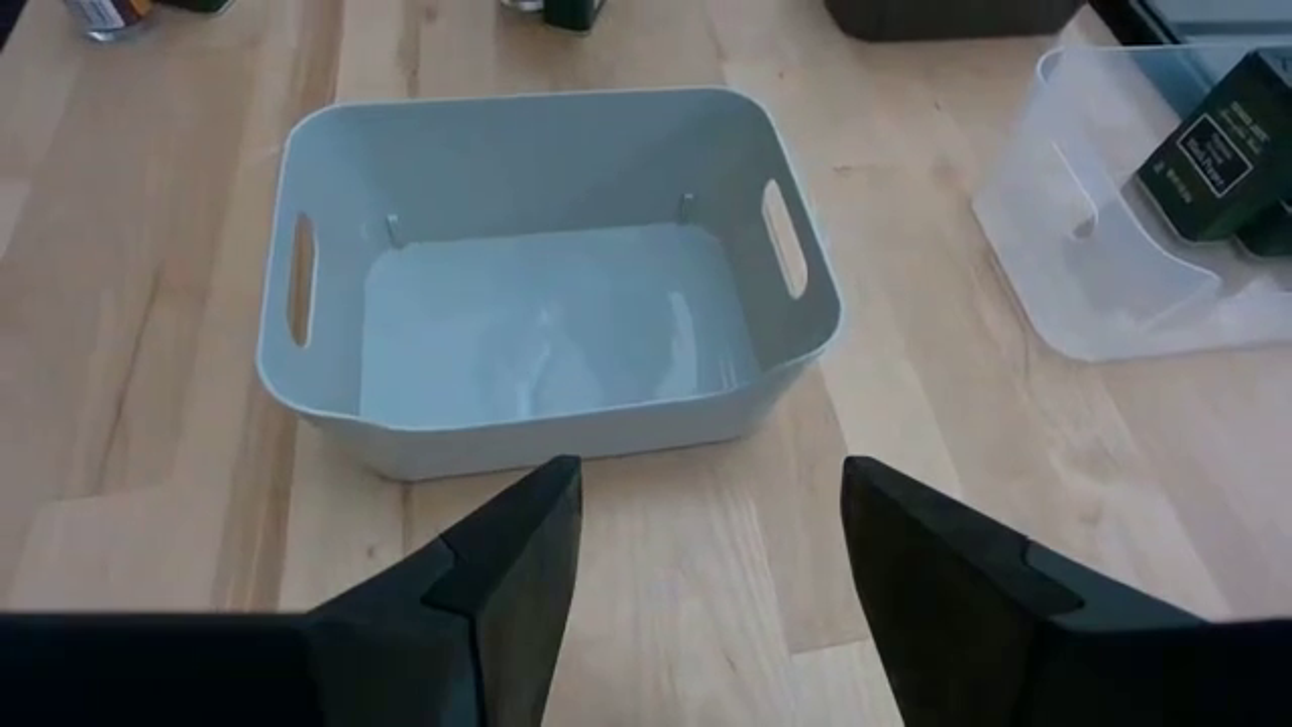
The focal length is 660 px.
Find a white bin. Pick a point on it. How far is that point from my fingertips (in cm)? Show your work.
Where the fingertips would meet: at (714, 477), depth: about 10.9 cm
White bin: at (558, 309), depth: about 31.4 cm
Ahead = object depth - fingertip depth = 31.4 - 10.9 = 20.5 cm
Right of the fingertips: about -5.5 cm
Down from the fingertips: about -4.5 cm
Distance = sqrt(ahead^2 + right^2 + down^2) = sqrt(20.5^2 + (-5.5)^2 + (-4.5)^2) = 21.7 cm
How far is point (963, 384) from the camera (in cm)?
31.2
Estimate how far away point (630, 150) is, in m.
0.302
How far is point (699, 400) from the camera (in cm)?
23.3
